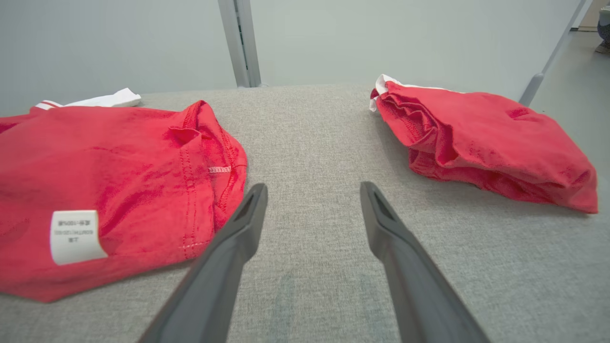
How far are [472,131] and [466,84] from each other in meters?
0.778

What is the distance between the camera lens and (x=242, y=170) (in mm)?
200

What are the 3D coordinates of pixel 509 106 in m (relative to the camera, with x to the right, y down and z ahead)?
(0.210, -0.064, 0.233)

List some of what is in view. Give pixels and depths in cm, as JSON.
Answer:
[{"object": "shirt", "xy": [95, 166], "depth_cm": 16.3}]

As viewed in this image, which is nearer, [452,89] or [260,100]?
[260,100]

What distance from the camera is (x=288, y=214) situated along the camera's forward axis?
17.6cm

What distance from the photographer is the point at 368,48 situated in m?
0.665

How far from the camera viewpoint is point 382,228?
0.080m

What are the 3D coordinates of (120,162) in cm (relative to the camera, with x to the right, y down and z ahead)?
(-13.9, -0.6, 17.5)

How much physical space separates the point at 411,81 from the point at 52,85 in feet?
3.478

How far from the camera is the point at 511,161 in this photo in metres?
0.147

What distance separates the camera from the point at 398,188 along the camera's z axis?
19.2 centimetres

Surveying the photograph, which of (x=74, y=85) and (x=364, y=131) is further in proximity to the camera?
(x=74, y=85)

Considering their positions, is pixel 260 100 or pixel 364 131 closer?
pixel 364 131

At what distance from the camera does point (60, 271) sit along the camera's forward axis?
12.4 centimetres

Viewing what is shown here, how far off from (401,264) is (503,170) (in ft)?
0.444

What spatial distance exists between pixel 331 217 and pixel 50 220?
7.32 inches

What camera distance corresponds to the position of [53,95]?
25.48 inches
